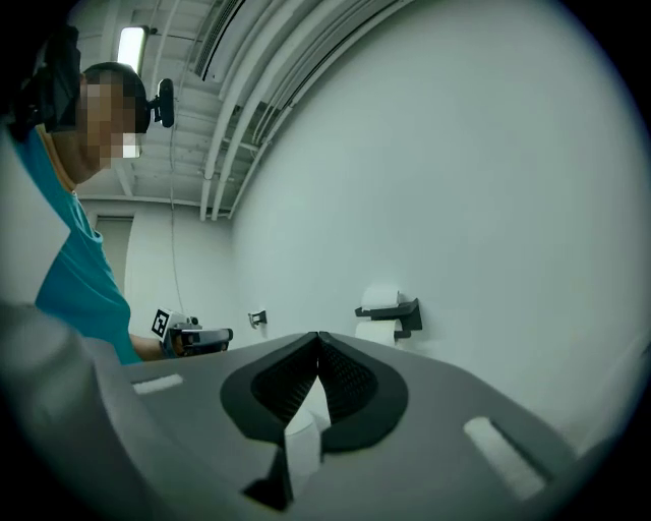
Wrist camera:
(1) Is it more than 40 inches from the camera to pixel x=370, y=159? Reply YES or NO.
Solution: NO.
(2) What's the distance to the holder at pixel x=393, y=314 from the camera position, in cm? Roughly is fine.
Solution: Around 38 centimeters.
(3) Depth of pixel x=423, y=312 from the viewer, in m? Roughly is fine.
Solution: 0.40 meters or so.
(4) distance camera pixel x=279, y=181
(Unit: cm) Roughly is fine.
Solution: Depth: 107 centimeters.
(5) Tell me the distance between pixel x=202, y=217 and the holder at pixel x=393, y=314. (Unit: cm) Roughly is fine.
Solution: They're about 262 centimeters apart.
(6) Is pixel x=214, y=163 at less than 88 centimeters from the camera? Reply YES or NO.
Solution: NO.
